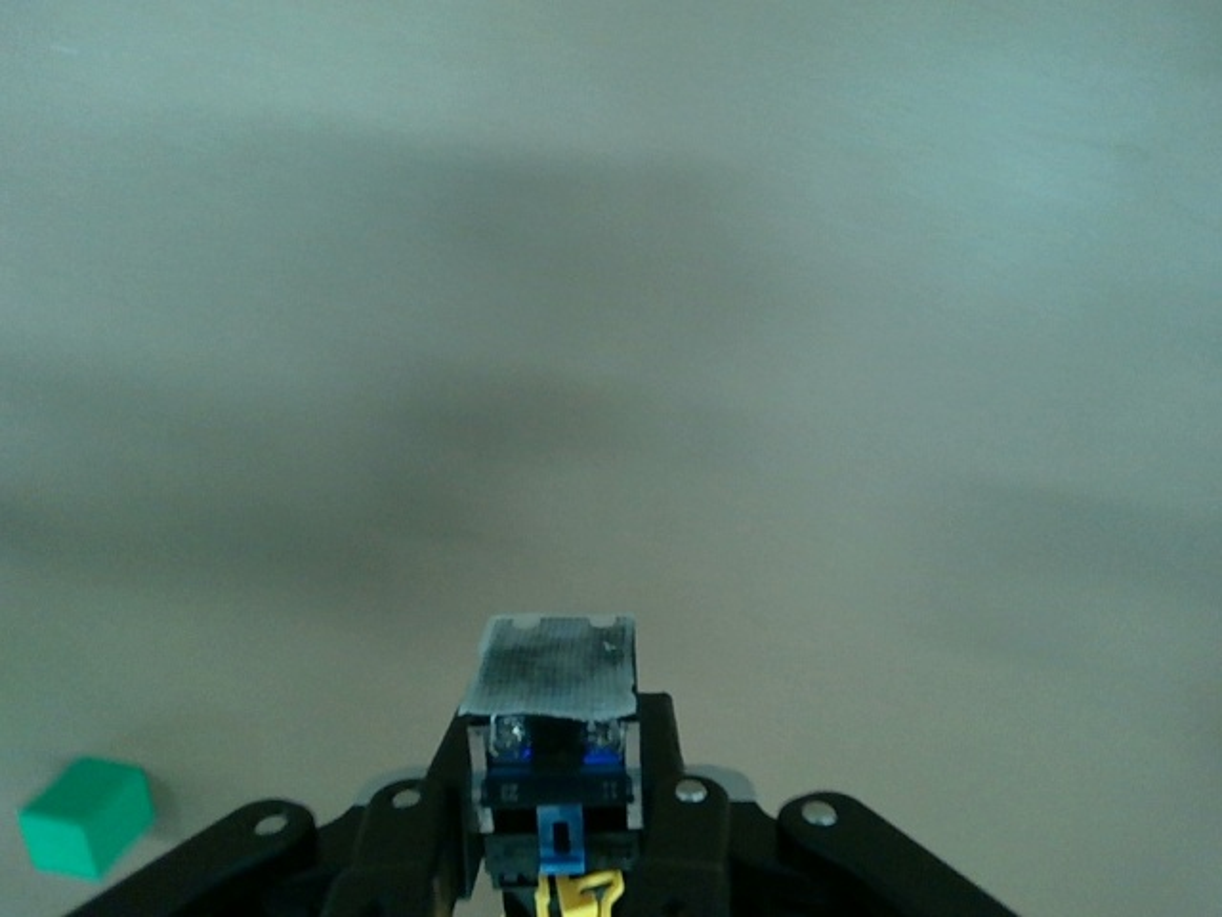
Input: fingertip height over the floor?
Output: 0.206 m
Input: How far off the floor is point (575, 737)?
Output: 0.238 m
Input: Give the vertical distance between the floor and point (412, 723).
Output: 0.000 m
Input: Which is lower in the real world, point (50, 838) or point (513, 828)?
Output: Point (50, 838)
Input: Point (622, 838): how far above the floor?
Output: 0.245 m
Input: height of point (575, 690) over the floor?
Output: 0.232 m
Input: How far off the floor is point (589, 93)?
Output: 0.000 m
